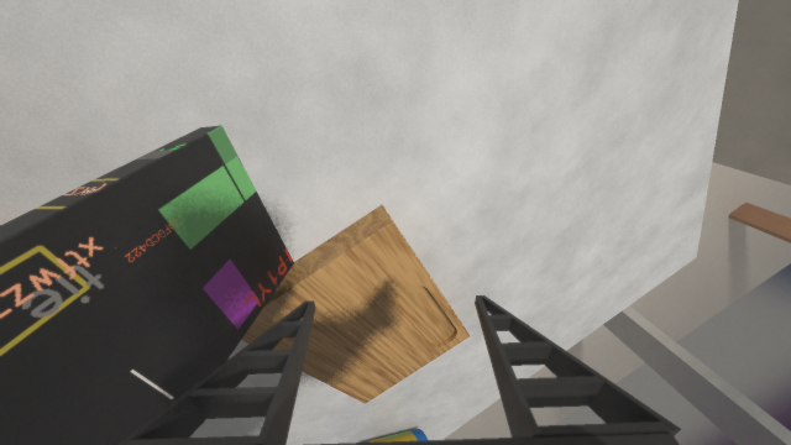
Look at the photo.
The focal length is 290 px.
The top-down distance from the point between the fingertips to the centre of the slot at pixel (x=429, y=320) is 12 centimeters.
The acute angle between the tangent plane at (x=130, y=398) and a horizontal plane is 57°.
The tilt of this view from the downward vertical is 38°.
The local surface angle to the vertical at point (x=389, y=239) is 90°.
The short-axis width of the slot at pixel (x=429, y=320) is 3 centimeters.
